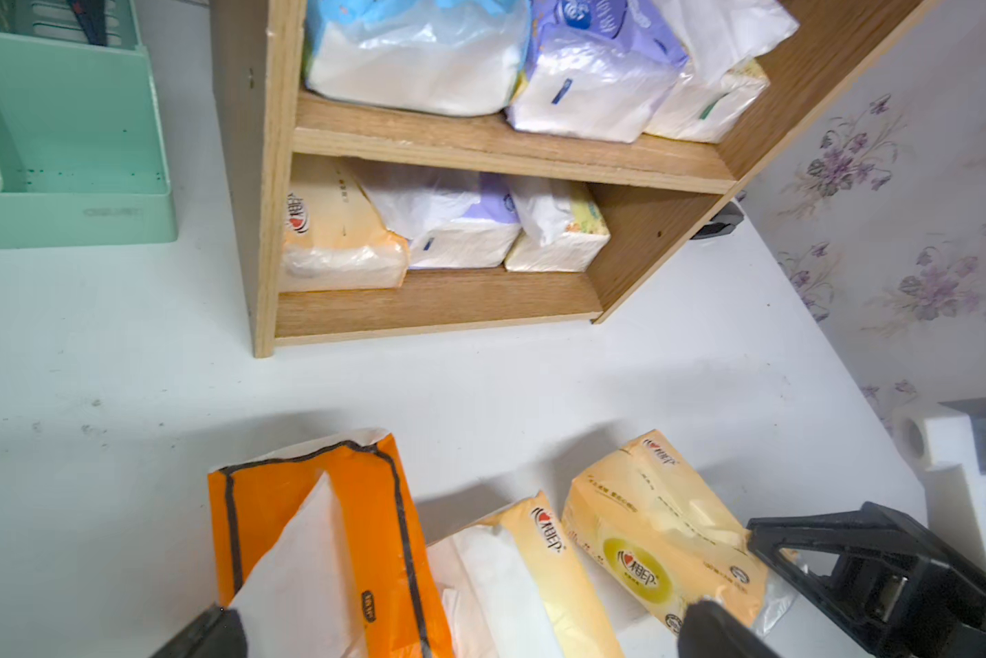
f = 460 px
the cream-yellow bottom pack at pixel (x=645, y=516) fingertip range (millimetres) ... 238
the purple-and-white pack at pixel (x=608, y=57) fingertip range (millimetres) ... 240
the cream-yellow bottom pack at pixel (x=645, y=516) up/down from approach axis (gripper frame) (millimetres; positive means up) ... -130
